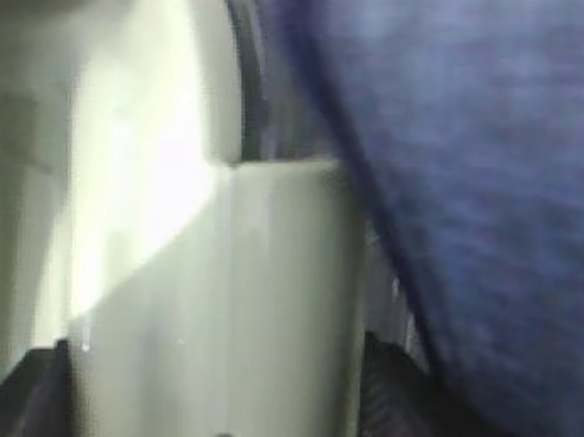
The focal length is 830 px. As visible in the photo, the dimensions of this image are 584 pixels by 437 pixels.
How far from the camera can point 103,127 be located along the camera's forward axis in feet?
0.328

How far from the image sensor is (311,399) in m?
0.102

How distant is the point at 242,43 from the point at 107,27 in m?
0.017

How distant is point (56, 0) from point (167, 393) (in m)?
0.054

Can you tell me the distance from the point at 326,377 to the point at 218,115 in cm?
3.5

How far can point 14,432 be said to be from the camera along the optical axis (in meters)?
0.087

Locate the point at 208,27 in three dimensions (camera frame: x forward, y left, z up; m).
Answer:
(0.096, 0.010, 0.022)

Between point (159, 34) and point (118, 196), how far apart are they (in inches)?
0.79

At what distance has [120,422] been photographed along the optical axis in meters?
0.102

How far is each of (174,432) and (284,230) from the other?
28mm

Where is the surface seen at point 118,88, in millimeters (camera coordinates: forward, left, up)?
(99, 21, 16)

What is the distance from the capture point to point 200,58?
0.095 metres

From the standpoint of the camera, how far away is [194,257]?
97mm

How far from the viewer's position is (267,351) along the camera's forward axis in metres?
0.098

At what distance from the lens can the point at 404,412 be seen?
9.5 centimetres

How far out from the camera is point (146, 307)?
9.9 centimetres

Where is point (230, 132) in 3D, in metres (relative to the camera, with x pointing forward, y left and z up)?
(0.096, 0.007, 0.010)

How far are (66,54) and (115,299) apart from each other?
0.032 meters
